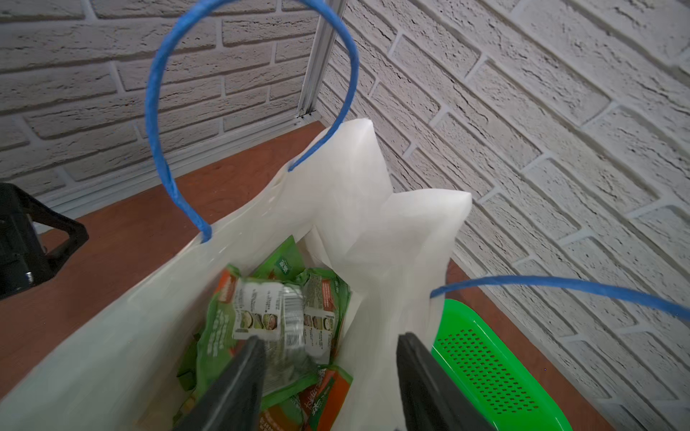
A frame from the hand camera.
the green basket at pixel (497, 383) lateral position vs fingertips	25 cm to the right
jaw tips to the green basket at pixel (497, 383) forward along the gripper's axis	16 cm
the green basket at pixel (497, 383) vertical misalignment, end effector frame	30 cm down
